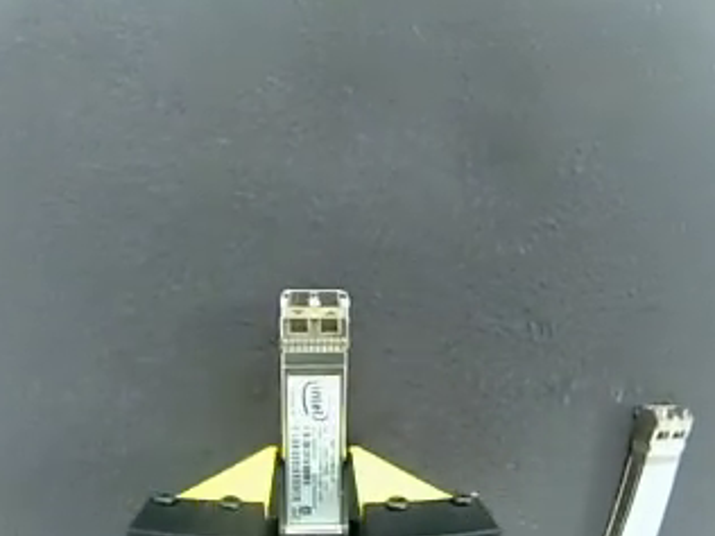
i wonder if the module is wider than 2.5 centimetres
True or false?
false
